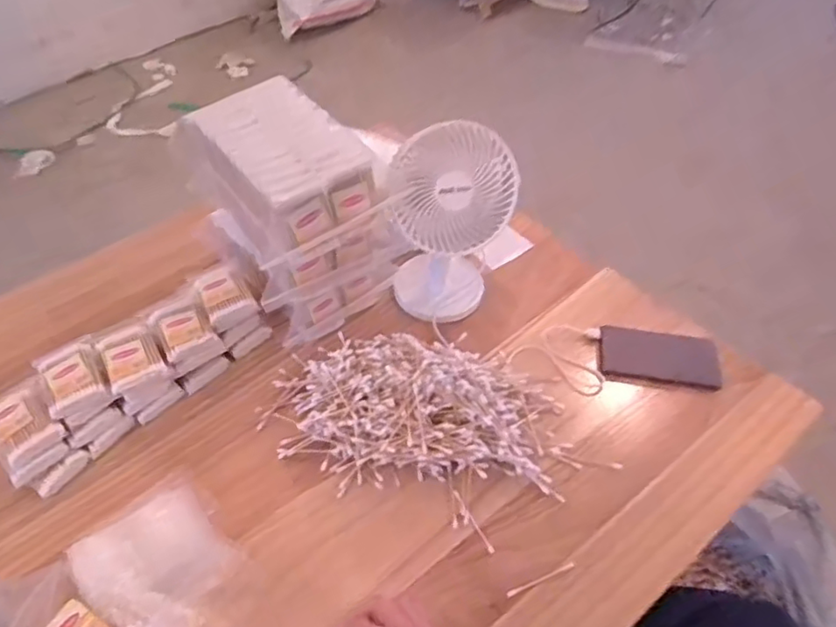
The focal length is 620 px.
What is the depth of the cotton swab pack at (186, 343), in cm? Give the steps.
Opposite edges: (167, 301), (202, 366)
Actual span ≈ 8.4 cm
Span in the image = √((202 − 167)² + (366 − 301)²) = 74 px
Distance from the camera = focal length × actual span ÷ span in the image = 620 × 8.4 ÷ 74 = 70.4 cm
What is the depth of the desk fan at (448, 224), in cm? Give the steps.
Opposite edges: (474, 121), (404, 312)
Actual span ≈ 23.7 cm
Span in the image = √((474 − 404)² + (312 − 121)²) = 203 px
Distance from the camera = focal length × actual span ÷ span in the image = 620 × 23.7 ÷ 203 = 72.4 cm
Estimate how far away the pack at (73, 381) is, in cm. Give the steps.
Opposite edges: (58, 348), (85, 421)
Actual span ≈ 8.2 cm
Span in the image = √((85 − 58)² + (421 − 348)²) = 78 px
Distance from the camera = focal length × actual span ÷ span in the image = 620 × 8.2 ÷ 78 = 65.2 cm
